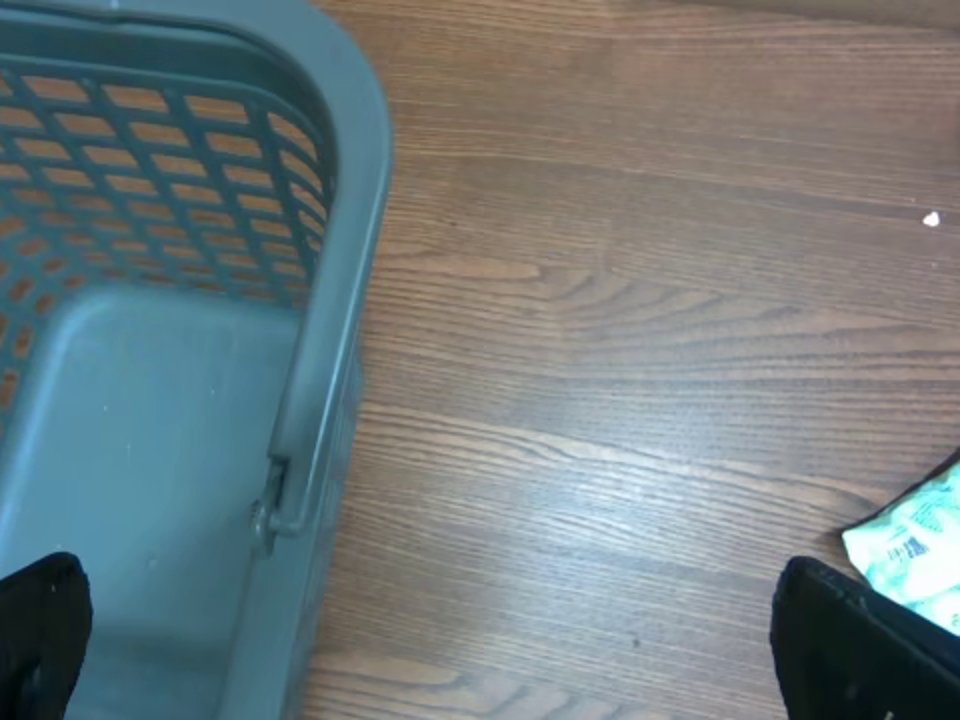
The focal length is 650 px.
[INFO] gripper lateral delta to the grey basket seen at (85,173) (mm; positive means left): 166
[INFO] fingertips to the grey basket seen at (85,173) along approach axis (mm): 254
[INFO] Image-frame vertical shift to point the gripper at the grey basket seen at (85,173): up
